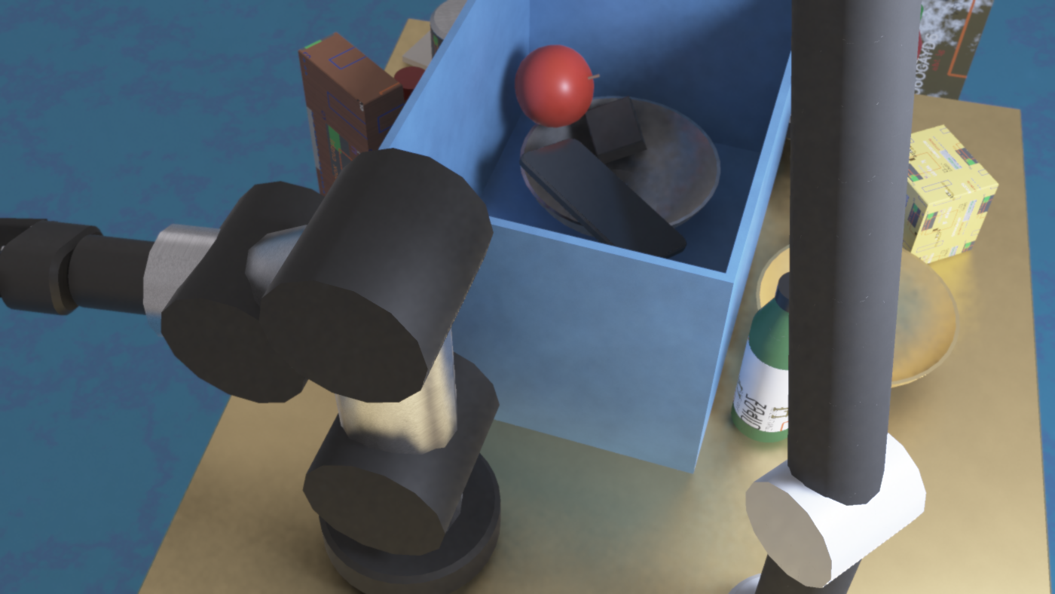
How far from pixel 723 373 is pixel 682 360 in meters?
0.17

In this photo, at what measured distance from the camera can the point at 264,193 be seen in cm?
81.0

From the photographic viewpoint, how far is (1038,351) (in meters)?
2.11

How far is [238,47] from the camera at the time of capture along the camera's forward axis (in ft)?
8.59

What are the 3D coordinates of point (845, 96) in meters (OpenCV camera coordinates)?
(0.133, -0.084, 0.519)

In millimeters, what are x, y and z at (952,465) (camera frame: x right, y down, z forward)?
(329, 130, 957)

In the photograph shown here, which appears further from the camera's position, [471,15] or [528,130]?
[528,130]

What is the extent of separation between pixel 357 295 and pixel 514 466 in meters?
0.35

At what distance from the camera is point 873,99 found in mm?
518

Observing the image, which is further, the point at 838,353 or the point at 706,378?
the point at 706,378

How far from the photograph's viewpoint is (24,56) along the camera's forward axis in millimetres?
2586

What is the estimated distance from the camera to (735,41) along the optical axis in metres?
1.10

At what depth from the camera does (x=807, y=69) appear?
1.718 feet

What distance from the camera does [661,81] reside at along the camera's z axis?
45.66 inches

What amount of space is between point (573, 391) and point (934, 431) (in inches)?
11.64

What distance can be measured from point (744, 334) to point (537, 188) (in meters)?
0.23

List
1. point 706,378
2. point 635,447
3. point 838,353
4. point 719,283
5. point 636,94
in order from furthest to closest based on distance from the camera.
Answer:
point 636,94 → point 635,447 → point 706,378 → point 719,283 → point 838,353
